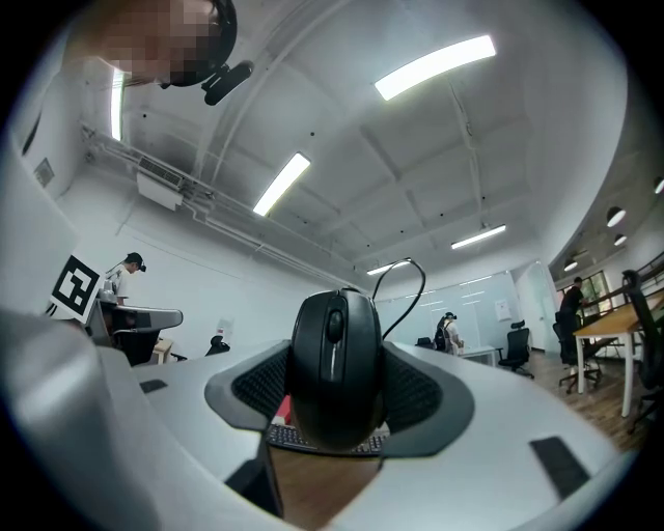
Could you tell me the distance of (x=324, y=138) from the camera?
1.900 m

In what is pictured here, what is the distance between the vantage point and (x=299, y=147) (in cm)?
201.8

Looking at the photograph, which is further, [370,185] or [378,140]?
[370,185]

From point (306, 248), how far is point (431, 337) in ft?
12.968

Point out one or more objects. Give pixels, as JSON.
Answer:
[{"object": "mouse", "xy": [335, 368]}, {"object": "keyboard", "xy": [289, 437]}]

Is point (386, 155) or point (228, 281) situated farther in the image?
point (228, 281)

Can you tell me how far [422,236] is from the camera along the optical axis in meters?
3.496

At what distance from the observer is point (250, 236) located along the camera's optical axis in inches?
102.53

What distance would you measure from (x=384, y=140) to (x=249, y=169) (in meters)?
2.261

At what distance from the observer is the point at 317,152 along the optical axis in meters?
2.144

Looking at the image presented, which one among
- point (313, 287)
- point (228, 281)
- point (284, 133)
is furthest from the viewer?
point (313, 287)

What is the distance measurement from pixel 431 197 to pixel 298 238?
10.558 ft

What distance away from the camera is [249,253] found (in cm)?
309.0

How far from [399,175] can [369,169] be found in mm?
585

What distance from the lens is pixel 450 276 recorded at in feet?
11.696

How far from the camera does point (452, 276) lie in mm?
3524

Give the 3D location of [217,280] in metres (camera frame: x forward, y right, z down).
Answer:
(2.445, -2.160, 0.246)

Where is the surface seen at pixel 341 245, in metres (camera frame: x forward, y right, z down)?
(4.498, 0.158, -0.629)
